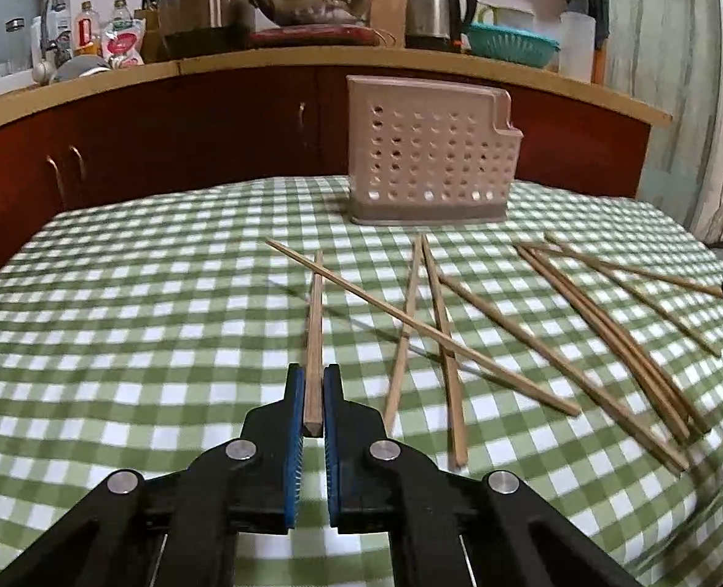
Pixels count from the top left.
The 3D distance between the spot at pixel column 599, row 181 and the spot at pixel column 134, row 337 comes to 0.865 meters.
The spot at pixel column 22, row 262 appears at a camera distance of 0.295 meters.
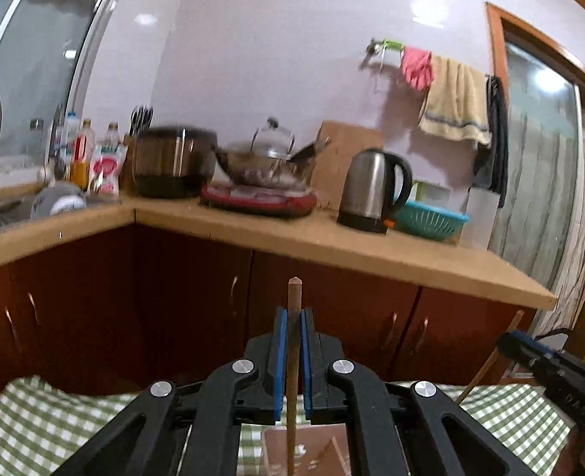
The 3D distance between the spot at pixel column 325, row 235 and the spot at pixel column 169, row 161 comes to 0.512 meters.
The spot at pixel column 388, row 289 appears at a camera distance of 0.506 meters.
